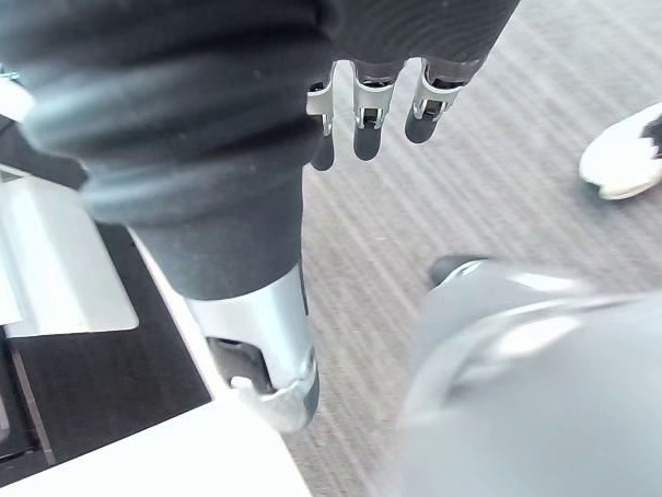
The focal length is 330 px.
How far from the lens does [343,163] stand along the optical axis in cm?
64.0

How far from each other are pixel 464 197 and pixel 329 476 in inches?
20.15

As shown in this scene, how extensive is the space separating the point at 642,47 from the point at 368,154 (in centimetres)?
61.1

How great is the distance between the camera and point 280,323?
6.8 centimetres

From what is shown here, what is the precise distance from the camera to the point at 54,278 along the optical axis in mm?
380

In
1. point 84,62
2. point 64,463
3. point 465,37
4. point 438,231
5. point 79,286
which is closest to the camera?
point 84,62

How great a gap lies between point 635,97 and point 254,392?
0.700m

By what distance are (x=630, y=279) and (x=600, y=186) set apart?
0.455ft

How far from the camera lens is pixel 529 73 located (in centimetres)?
57.2

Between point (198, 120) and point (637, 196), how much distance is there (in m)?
0.641

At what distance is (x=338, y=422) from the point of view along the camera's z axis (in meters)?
0.548

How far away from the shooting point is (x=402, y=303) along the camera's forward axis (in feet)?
1.796

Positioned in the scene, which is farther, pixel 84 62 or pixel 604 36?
pixel 604 36

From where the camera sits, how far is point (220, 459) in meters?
0.417

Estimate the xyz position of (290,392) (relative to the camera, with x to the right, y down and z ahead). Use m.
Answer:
(-0.010, 0.034, 0.077)

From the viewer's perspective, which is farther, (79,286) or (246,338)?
(79,286)

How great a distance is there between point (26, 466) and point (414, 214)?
1.857ft

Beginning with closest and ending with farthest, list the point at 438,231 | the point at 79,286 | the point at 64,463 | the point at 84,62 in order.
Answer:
the point at 84,62, the point at 64,463, the point at 79,286, the point at 438,231

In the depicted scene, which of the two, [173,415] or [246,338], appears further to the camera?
[173,415]

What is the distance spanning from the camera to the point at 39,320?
0.345m

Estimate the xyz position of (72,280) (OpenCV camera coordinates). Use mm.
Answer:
(-320, 40, 400)

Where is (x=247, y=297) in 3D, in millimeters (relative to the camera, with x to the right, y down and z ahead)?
(-16, 9, 64)

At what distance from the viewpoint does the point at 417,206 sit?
575 mm
